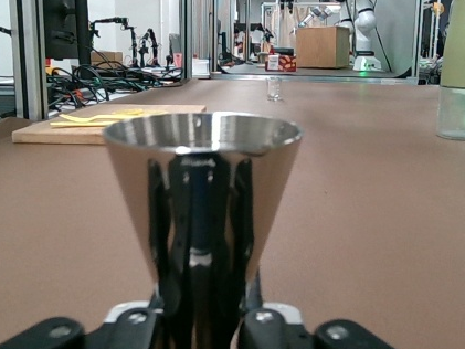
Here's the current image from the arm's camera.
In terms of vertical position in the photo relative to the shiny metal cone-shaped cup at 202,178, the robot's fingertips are further down.
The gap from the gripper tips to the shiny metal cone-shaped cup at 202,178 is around 8 cm.
